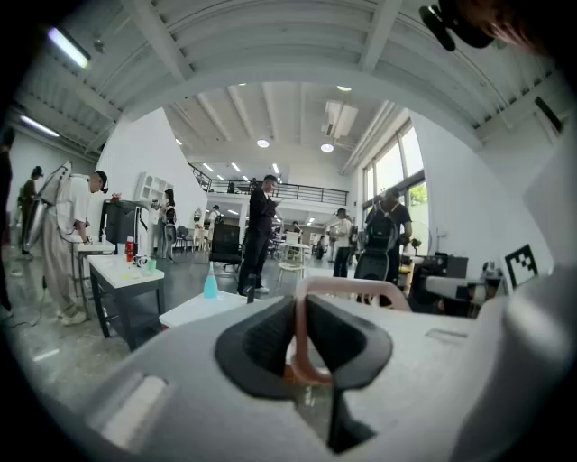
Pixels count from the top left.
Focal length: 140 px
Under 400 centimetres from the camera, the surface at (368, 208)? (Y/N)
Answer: N
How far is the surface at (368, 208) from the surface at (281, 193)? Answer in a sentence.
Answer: Between the surface at (368, 208) and the surface at (281, 193), the distance is 3790 millimetres.
